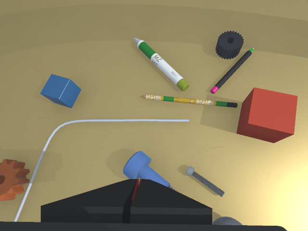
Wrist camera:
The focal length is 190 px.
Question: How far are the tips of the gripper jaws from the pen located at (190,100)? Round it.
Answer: about 18 centimetres

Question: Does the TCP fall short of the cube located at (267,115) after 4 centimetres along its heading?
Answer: yes

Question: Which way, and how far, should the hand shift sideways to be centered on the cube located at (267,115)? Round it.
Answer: right by 14 centimetres

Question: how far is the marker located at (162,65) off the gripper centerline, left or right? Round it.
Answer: right by 2 centimetres

